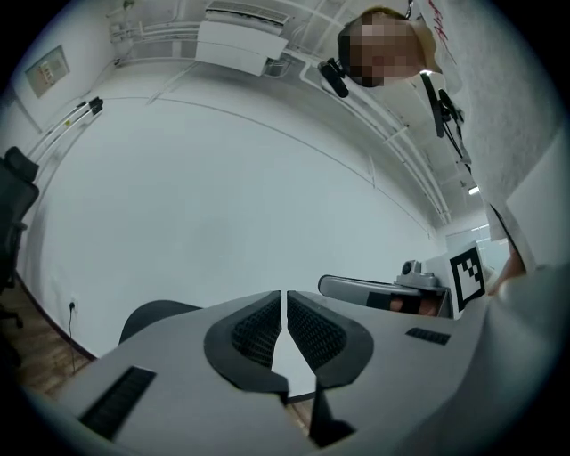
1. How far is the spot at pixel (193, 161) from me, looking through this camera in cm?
74.1 centimetres
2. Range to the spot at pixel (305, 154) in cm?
115.2 centimetres
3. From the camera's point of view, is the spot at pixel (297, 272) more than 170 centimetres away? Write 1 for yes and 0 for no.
0
